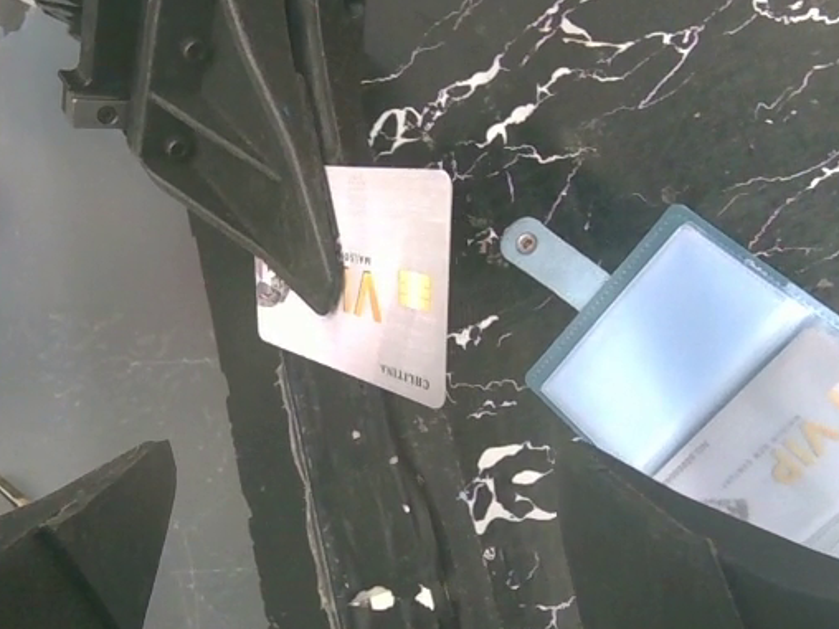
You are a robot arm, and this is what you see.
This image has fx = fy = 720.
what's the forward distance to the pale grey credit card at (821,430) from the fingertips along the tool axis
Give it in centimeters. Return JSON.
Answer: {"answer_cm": 6.3}
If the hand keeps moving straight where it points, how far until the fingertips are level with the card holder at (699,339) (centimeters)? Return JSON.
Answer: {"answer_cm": 11.3}
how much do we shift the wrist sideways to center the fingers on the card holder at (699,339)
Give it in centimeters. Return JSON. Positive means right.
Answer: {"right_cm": 13.8}
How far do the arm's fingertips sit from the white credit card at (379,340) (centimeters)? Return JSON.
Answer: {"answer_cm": 3.8}
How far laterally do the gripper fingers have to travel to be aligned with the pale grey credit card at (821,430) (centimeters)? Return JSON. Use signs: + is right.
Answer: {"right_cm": 16.5}
